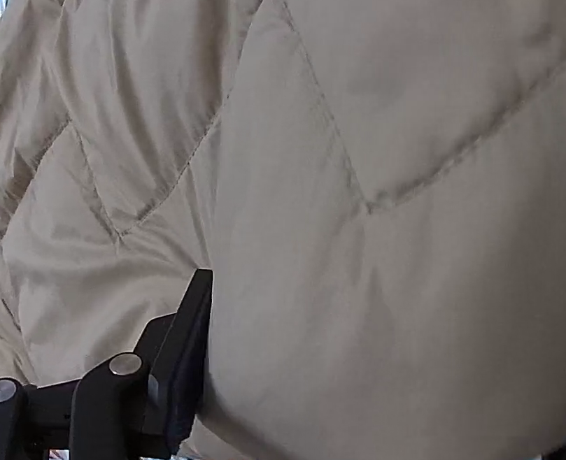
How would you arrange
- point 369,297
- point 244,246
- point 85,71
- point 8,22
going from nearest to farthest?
point 369,297 < point 244,246 < point 85,71 < point 8,22

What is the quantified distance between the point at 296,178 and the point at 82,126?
111 millimetres

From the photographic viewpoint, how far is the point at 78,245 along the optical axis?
165 mm

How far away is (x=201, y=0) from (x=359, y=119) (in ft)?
0.203

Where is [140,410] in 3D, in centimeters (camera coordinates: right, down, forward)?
(-2.7, 3.6, 7.5)

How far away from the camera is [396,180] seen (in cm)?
6.3

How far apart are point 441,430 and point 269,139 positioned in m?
0.061

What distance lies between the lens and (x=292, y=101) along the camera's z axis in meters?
0.077

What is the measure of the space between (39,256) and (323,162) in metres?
0.171

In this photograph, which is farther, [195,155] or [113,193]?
[113,193]

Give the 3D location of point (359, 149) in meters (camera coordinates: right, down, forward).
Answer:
(0.012, -0.013, 0.067)

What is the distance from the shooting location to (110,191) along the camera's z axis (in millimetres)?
147

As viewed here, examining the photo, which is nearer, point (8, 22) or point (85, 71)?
point (85, 71)

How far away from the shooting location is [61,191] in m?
0.168

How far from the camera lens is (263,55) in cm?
8.3

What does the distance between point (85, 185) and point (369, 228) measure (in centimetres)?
13.1

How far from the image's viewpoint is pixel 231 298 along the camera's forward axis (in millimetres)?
91

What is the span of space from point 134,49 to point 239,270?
7.9 cm

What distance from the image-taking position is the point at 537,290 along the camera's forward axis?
0.046 m

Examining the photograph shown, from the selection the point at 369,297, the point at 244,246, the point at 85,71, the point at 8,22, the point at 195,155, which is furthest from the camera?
the point at 8,22

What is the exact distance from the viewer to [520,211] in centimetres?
4.7

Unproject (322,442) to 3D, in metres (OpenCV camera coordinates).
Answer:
(0.007, 0.040, 0.073)

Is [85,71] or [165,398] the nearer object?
[165,398]
